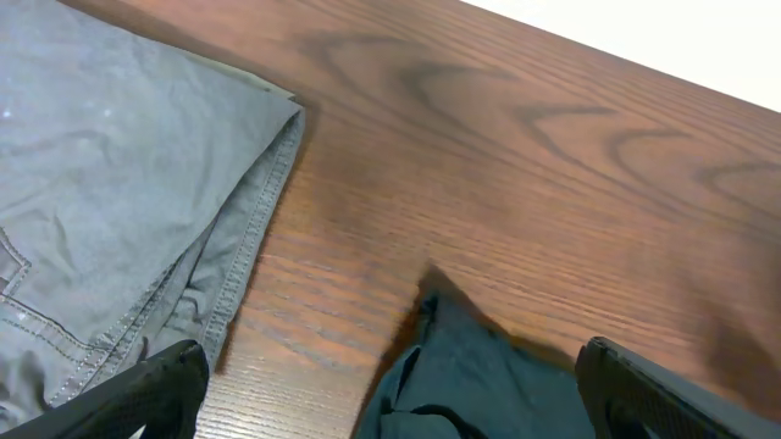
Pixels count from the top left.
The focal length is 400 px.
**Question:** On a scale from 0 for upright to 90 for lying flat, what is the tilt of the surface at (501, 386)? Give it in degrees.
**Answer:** around 87°

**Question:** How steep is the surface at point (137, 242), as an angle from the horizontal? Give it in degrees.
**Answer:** around 4°

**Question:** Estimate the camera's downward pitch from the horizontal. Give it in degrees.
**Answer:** around 74°

